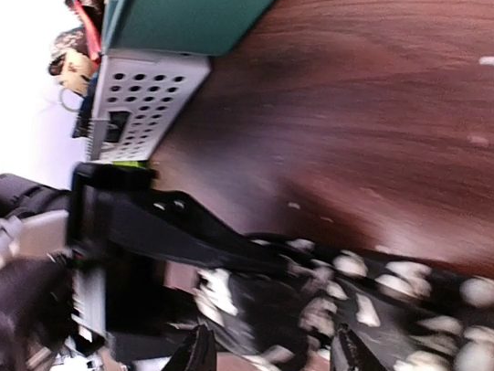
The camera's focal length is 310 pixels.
Robot, is the green divided tray at (173, 4) under 8.8 centimeters from your finger tips?
no
What's the distance to the white basket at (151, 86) from the camera position? Report lengths in centimeters.
approximately 21.8 centimeters
Left or right of the gripper: the white basket?
left
